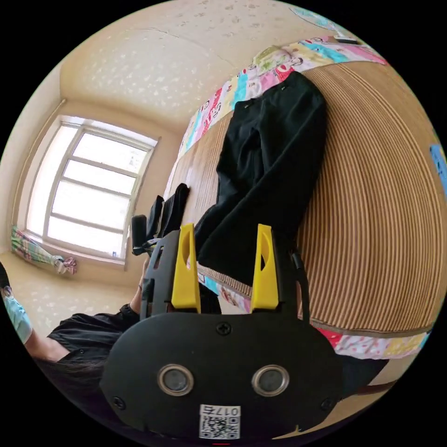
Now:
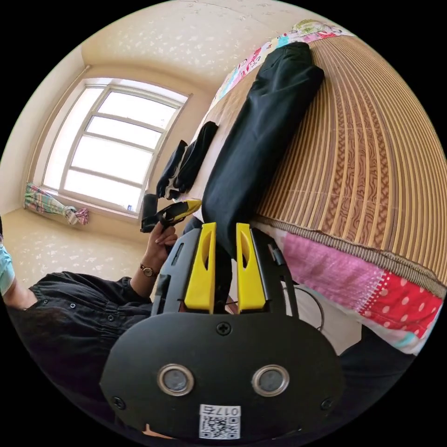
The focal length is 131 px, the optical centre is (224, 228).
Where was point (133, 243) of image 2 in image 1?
[123, 288]
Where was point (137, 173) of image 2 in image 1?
[117, 219]
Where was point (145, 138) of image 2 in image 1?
[120, 183]
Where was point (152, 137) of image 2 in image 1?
[127, 182]
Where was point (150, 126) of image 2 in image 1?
[124, 171]
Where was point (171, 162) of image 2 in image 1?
[153, 219]
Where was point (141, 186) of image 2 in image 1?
[123, 231]
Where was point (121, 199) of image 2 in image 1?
[105, 245]
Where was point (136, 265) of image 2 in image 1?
hidden
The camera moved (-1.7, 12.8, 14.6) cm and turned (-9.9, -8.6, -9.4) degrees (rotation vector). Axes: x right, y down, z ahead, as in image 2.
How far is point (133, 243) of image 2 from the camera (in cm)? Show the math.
Match in image 1: (123, 288)
Lens distortion: too large to triangulate
Depth ≈ 145.9 cm
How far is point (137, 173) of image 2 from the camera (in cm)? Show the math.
Match in image 1: (117, 219)
Lens distortion: too large to triangulate
Depth ≈ 141.5 cm
